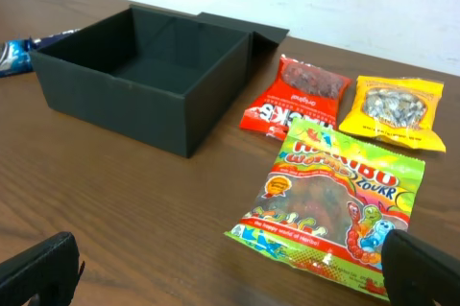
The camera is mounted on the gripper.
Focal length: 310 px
Query: How far across, left or right, is the Haribo bag at pixel (333, 206) from the jaws? [metres] Return JSON. Use signs: + is right.
Result: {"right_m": 0.095}
Query: Should the hand be moved left or right to match up with the red packet at pixel (297, 104)? Return JSON.
Result: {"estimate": "right"}
Query: Robot self-check: advance 0.5 meters in gripper direction; still short of the red packet at pixel (297, 104)? Return JSON.
Result: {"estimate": false}
Query: From the tips of the fingers, how far forward along the approach axis is the Haribo bag at pixel (333, 206)? [metres] Return JSON.
Result: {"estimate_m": 0.155}
